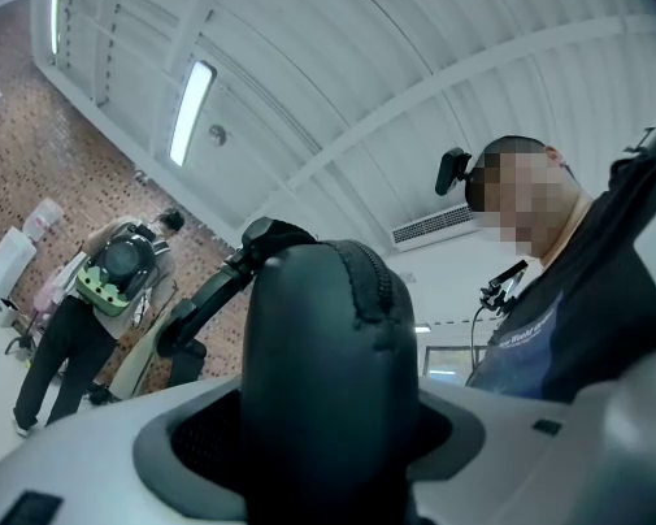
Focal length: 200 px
Give the depth of the spot at pixel (274, 209) relative to the camera.
8.2 feet
In this image, is the spot at pixel (424, 289) over 20 feet away from the camera? Reply YES or NO.
NO
Say the depth of the spot at pixel (170, 178).
7.1 feet
Find the depth of the spot at pixel (185, 276).
6.9 feet
What is the true 3D distance from the spot at pixel (286, 147) to the spot at pixel (185, 276)?
6.4 feet
distance camera the spot at pixel (200, 143)
6.4 feet
camera to the spot at pixel (286, 147) distance pls
5.9 feet
